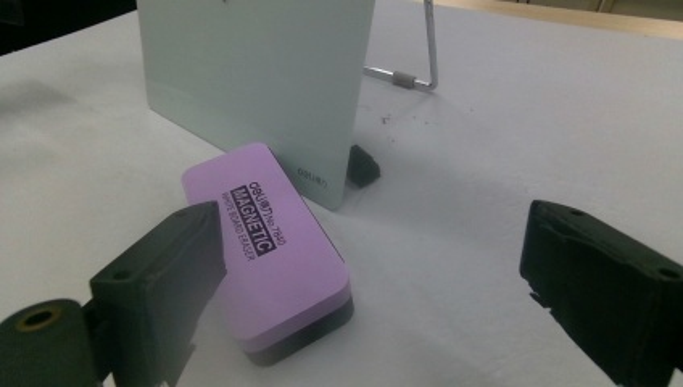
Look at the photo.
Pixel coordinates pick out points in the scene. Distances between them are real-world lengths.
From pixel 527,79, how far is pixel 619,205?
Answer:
0.136 m
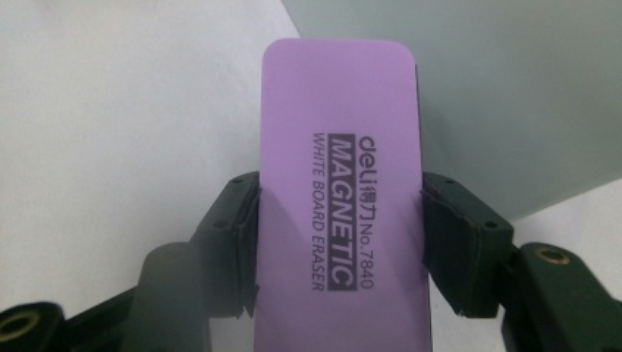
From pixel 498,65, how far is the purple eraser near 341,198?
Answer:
0.079 m
